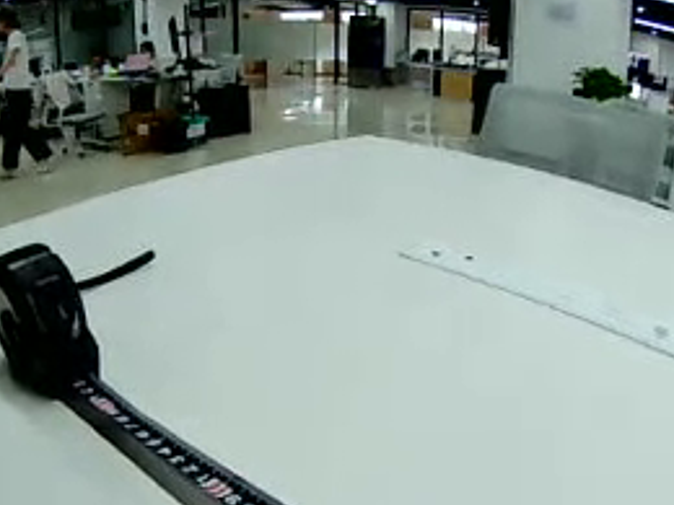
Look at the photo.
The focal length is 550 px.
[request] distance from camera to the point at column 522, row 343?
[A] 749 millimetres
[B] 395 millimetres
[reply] B
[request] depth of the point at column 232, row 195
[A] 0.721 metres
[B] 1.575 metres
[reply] A
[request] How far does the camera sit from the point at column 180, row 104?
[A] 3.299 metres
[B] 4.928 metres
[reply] B
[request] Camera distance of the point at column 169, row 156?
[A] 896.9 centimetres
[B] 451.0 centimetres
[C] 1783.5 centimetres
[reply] B
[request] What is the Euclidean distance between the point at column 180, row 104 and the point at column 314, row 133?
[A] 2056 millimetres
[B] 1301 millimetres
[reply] B
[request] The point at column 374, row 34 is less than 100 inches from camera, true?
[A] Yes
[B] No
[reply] B
